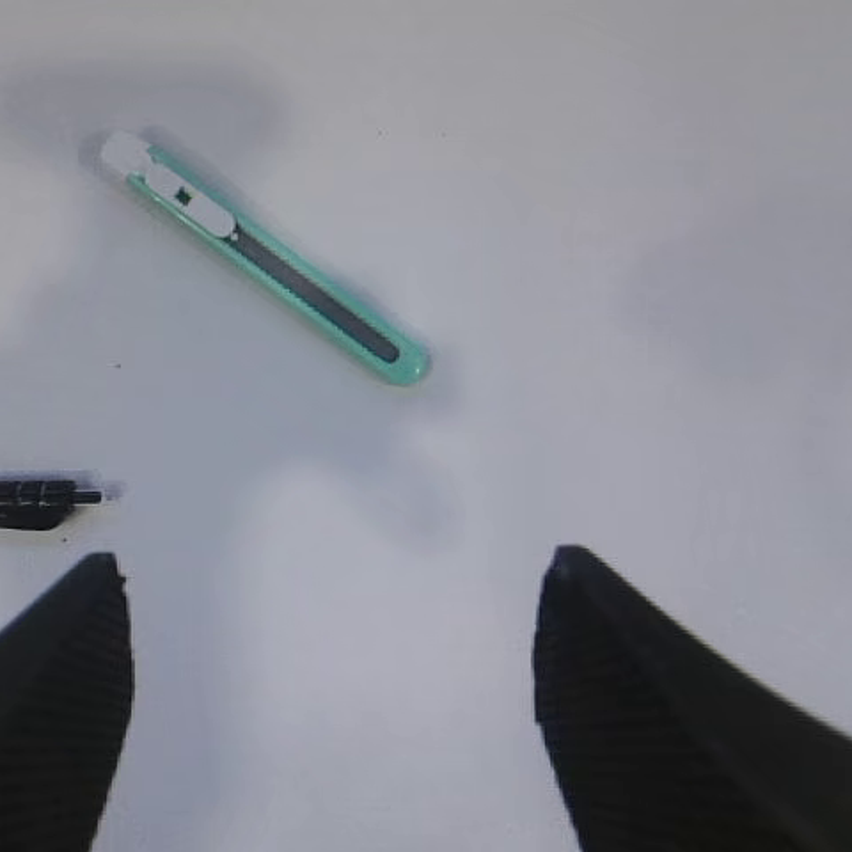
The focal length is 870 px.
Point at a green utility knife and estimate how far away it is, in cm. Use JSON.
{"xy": [149, 169], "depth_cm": 28.4}
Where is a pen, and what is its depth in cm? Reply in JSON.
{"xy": [4, 504], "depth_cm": 27.7}
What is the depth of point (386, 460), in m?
0.291
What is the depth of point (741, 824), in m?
0.066
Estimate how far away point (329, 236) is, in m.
0.297
